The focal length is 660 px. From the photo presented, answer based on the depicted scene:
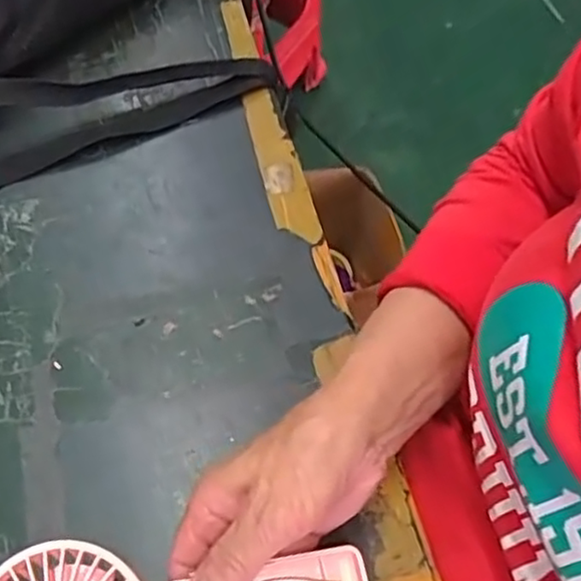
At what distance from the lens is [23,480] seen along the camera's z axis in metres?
0.344

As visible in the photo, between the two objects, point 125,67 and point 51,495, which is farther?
point 125,67

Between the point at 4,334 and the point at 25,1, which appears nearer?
the point at 4,334

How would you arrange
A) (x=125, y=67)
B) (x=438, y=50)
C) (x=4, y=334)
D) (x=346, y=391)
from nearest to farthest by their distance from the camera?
(x=346, y=391) < (x=4, y=334) < (x=125, y=67) < (x=438, y=50)

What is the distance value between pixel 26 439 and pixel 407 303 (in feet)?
0.731

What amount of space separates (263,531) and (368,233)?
820 millimetres

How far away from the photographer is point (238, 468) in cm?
30.2

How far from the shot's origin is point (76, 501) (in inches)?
13.41

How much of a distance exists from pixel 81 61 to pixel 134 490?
0.350 meters

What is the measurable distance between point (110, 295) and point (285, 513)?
7.62 inches

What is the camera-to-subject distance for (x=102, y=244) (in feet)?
1.410

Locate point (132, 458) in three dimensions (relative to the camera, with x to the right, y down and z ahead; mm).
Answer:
(-89, 94, 357)

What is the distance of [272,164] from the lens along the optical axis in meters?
0.472

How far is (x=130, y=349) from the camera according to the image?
391 mm

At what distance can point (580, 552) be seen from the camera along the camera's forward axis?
25.0 cm

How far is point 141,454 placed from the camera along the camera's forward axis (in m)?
0.358

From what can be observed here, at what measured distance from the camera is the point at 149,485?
0.351 meters

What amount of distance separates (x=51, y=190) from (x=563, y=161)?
1.039 feet

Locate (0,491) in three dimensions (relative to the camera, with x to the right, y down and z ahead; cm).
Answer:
(-16.0, 11.1, 33.9)

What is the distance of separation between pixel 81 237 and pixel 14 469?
6.36 inches

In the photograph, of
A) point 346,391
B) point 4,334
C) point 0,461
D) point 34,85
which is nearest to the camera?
point 346,391

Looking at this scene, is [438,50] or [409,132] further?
[438,50]

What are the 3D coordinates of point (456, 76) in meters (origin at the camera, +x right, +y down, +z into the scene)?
(0.355, -0.474, 1.573)
